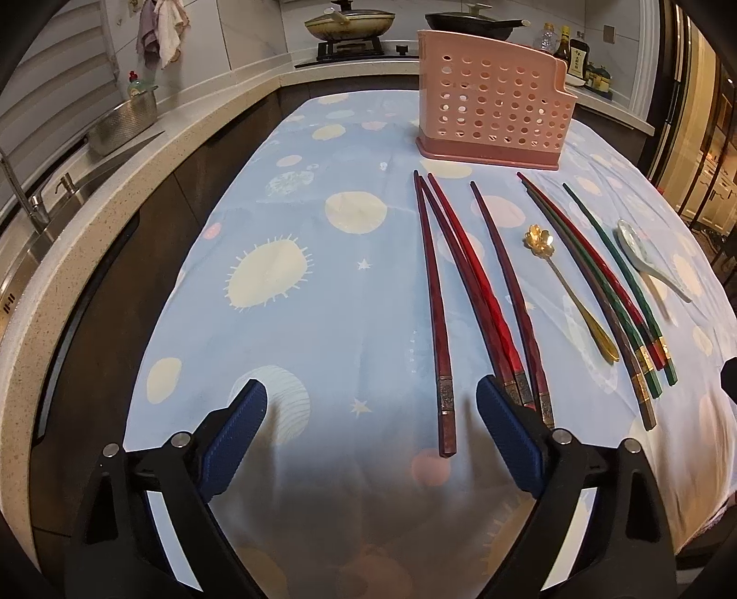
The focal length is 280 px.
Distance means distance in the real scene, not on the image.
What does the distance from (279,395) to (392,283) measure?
95 millimetres

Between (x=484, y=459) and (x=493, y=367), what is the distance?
1.96 inches

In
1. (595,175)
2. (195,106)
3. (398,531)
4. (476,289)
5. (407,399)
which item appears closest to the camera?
(398,531)

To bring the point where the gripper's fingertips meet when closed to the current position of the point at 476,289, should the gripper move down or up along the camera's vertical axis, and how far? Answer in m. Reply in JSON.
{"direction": "up", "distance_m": 0.041}

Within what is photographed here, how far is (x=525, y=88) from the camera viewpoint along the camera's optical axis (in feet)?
0.642

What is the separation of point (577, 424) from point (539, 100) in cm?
30.1

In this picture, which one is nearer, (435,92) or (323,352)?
(323,352)

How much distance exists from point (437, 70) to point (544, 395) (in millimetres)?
281

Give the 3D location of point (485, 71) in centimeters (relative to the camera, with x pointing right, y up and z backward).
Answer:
(11.2, 21.9, -18.9)

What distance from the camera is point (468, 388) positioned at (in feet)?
0.441

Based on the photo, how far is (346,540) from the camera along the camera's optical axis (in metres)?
0.093

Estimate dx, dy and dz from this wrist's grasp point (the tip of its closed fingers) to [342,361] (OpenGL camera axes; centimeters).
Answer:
(-1.4, 0.2, -1.8)

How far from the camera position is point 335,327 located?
6.34 inches

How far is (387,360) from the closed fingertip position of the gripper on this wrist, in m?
0.020

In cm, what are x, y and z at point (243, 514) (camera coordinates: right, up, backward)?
(-6.1, -10.5, -9.9)

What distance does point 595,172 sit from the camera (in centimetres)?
27.8

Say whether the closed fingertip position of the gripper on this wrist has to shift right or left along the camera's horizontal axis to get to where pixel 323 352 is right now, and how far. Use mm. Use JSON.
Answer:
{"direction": "left", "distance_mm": 25}

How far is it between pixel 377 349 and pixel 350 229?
10.0 centimetres

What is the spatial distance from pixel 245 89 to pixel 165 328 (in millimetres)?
612

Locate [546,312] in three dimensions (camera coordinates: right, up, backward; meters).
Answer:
(0.114, -0.008, -0.157)

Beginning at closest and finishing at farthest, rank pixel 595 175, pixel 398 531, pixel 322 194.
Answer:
pixel 398 531, pixel 322 194, pixel 595 175

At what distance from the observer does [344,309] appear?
168mm

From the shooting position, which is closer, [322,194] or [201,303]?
[201,303]

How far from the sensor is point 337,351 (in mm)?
152

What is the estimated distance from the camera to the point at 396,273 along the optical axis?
182 mm

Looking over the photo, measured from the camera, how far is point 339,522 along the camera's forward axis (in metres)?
0.099

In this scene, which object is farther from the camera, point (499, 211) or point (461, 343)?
point (499, 211)
